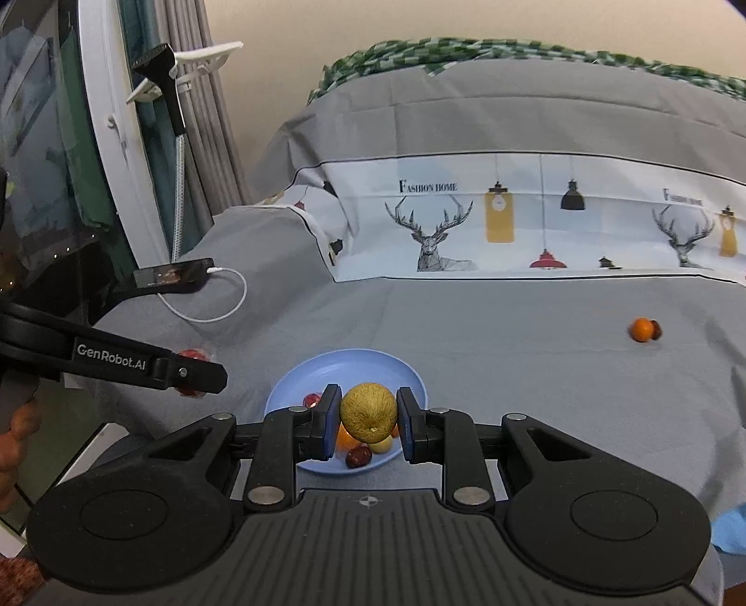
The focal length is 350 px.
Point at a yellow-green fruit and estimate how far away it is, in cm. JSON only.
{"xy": [369, 404], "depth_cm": 12.2}
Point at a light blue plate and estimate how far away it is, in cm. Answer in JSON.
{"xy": [348, 369], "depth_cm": 48.1}
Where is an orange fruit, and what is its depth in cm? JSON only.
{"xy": [643, 329], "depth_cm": 42.1}
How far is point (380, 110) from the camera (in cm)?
70.6
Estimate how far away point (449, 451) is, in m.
0.075
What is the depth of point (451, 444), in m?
0.078
